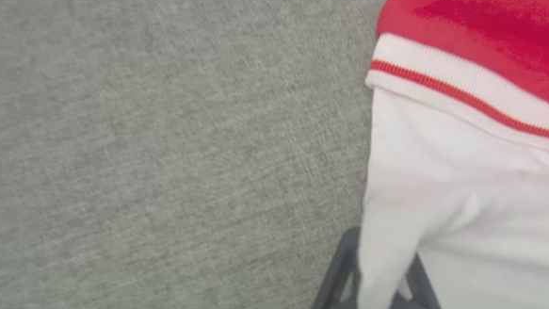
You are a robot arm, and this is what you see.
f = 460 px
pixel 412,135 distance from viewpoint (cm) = 14.0
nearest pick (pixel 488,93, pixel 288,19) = pixel 488,93
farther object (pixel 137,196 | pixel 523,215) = pixel 137,196
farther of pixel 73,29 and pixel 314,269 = pixel 73,29
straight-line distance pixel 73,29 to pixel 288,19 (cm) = 6.7
